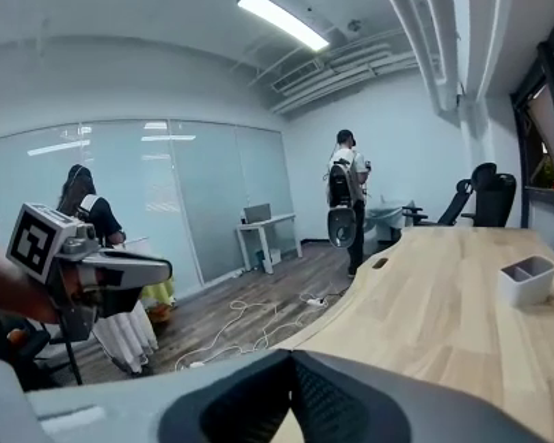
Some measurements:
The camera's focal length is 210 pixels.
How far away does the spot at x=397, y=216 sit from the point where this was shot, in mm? That's 2699 mm.
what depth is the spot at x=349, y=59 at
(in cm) That's 281.3 cm.
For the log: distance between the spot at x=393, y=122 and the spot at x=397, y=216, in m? Somewhere around 1.609 m.
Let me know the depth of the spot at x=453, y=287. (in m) It's 0.428 m away.
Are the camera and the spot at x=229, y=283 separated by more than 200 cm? yep
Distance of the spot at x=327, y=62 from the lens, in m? Roughly 2.993 m.
